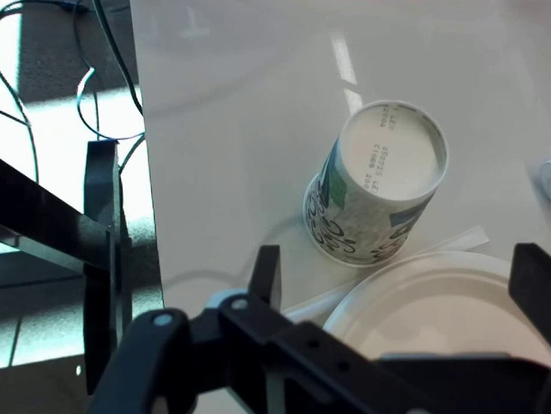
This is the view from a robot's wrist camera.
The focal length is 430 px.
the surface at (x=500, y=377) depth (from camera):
3 inches
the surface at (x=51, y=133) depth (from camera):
50 inches
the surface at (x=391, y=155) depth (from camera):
9 inches
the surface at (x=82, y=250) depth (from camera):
35 inches
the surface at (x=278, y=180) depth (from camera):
13 inches
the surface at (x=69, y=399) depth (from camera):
39 inches
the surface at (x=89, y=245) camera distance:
37 inches
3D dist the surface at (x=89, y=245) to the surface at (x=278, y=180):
28 inches
